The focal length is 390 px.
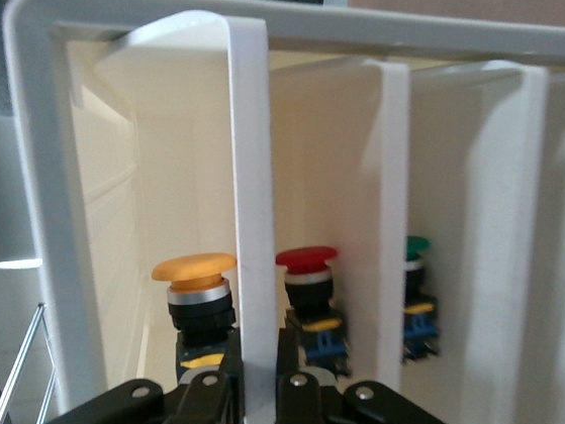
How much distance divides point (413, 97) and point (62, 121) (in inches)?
7.36

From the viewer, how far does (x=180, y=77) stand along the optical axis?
0.582ft

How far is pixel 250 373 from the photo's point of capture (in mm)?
130

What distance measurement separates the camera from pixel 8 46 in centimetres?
12.3

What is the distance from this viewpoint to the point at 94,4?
125 mm

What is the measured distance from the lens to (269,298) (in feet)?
0.413

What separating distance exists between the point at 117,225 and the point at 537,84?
225 mm

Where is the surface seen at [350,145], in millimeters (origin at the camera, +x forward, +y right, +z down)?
(192, 33, -32)

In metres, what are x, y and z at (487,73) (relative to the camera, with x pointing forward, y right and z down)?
(0.177, 0.094, -0.064)

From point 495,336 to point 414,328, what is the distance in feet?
0.175

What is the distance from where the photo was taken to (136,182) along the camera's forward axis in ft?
1.084

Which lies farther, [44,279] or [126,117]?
[126,117]

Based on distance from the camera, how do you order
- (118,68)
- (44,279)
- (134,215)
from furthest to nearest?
1. (134,215)
2. (118,68)
3. (44,279)

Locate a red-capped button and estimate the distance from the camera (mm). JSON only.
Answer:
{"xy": [306, 268], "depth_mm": 228}

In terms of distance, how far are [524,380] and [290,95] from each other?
237 mm

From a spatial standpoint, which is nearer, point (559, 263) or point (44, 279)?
point (44, 279)

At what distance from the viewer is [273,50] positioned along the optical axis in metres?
0.153

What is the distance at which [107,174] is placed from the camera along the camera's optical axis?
0.201 metres
